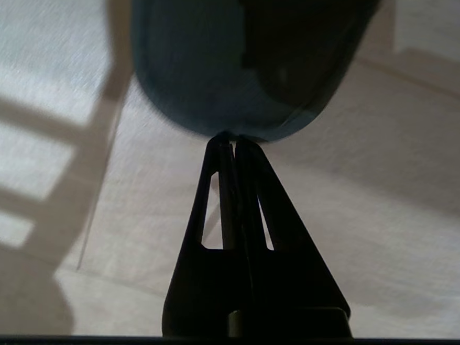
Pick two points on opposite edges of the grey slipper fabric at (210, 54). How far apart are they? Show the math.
Physical size ≈ 12.0 cm
Edge pixels: (133, 54), (353, 54)
Size in pixels = 353 - 133 = 220 px
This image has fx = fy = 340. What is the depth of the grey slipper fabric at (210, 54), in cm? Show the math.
Distance = focal length * physical size / size in pixels = 340 * 12.0 / 220 = 18.5 cm
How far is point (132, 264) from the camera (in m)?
0.23
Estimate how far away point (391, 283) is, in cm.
22.7
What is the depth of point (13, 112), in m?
0.20
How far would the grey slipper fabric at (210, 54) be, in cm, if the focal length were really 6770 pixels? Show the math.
Distance = focal length * physical size / size in pixels = 6770 * 12.0 / 220 = 369.3 cm
